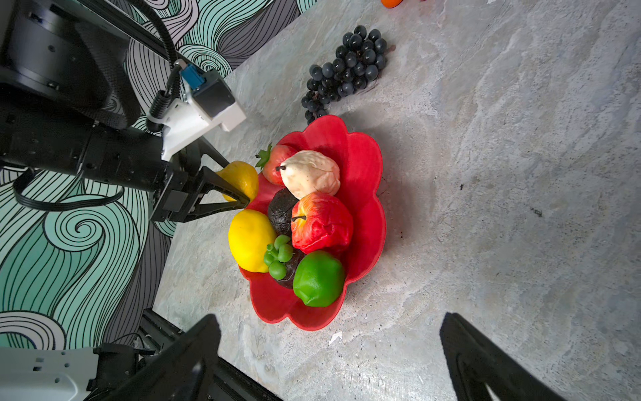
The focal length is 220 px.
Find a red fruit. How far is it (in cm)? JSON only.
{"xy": [272, 156], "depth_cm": 32.5}
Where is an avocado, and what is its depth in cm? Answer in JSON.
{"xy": [283, 202], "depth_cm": 30.7}
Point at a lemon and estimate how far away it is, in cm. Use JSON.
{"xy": [252, 233], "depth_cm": 30.1}
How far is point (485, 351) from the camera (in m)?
0.074
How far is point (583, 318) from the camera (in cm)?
15.6
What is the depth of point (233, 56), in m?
0.728
